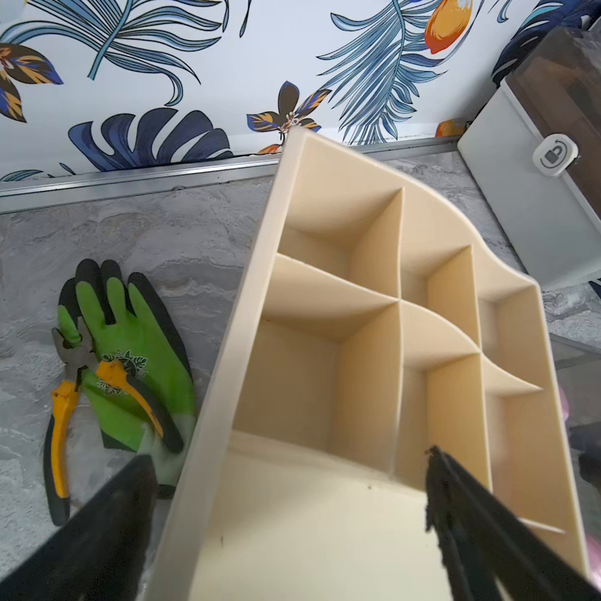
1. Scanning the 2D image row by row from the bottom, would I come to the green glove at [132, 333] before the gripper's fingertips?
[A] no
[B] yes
A
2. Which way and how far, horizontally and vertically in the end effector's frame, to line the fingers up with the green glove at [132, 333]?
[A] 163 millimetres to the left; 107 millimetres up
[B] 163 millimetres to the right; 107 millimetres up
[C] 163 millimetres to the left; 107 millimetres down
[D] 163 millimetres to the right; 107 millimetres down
C
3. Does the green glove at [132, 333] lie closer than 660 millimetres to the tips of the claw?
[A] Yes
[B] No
A
